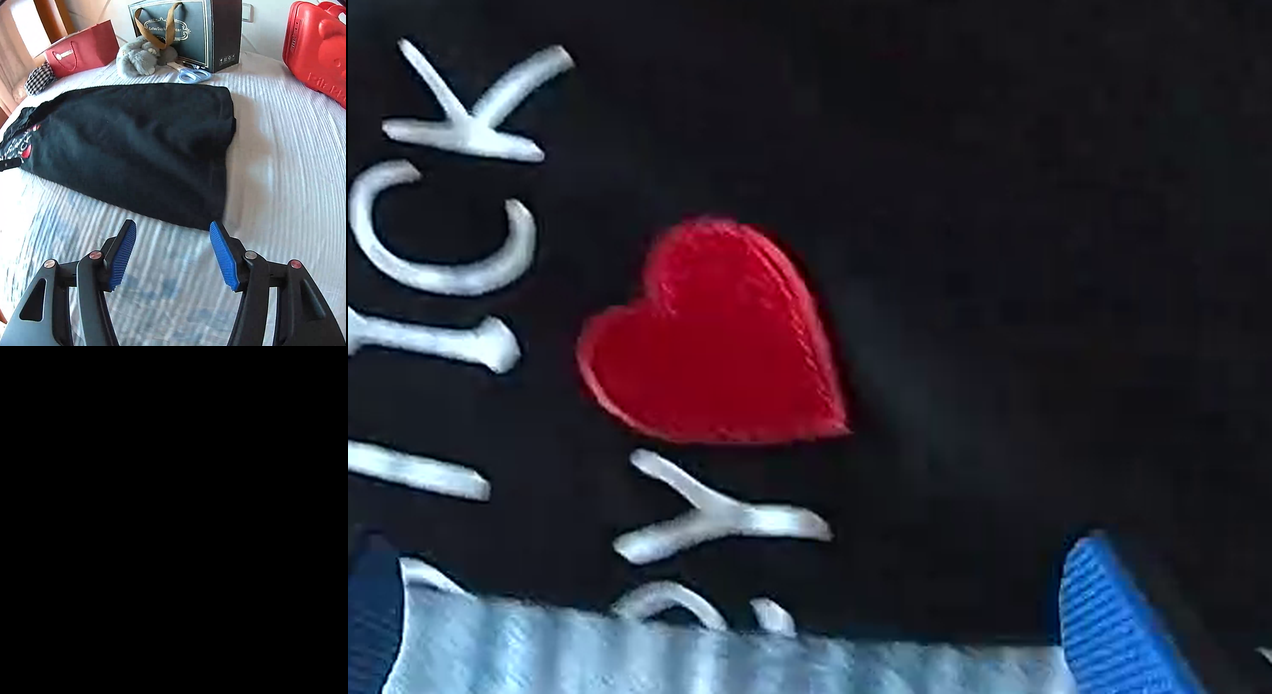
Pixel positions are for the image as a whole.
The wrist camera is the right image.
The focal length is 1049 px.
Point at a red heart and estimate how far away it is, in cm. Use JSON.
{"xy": [718, 335], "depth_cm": 14.6}
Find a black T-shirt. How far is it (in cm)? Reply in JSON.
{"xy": [995, 58], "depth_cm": 17.2}
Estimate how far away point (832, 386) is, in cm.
14.4
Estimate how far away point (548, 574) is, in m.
0.13
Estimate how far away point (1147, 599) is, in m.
0.09
